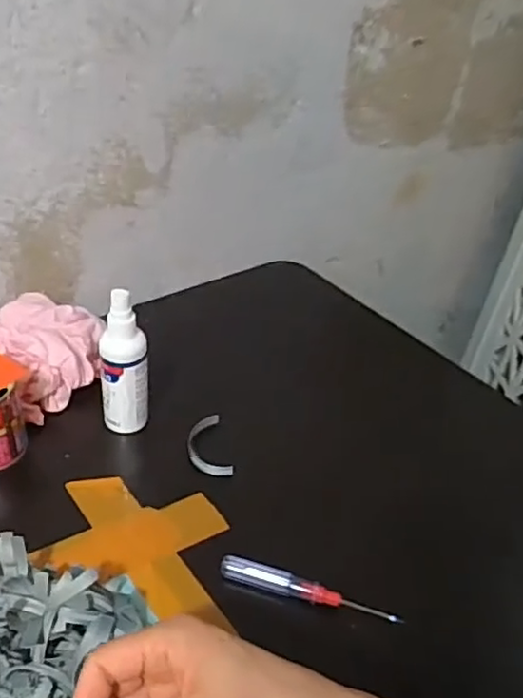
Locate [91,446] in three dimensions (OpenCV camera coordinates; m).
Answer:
(-0.155, 0.089, 0.556)

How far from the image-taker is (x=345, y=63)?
76.7cm

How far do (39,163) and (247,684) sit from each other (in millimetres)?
482

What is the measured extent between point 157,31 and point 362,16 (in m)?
0.24

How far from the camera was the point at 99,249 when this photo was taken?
2.173ft

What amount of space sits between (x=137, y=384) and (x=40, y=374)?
9.7 cm

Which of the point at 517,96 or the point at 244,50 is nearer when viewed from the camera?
the point at 244,50

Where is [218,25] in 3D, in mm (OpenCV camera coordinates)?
(-50, -278, 640)

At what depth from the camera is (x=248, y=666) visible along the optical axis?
11.00 inches

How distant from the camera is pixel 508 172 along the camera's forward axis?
1.02m

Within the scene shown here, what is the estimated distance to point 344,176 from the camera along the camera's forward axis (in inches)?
33.36

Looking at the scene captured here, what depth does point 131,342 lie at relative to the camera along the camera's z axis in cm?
50.8

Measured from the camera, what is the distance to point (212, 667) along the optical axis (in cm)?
27.8

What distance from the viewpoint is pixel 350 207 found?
880mm

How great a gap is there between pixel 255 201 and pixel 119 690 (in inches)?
23.42

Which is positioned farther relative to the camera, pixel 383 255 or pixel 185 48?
pixel 383 255

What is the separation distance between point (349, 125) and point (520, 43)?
9.69 inches

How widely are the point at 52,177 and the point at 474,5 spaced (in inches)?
20.40

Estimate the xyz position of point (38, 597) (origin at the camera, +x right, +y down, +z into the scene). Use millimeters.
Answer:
(-142, 158, 370)

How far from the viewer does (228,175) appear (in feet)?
2.44

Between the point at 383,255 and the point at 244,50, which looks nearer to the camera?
the point at 244,50
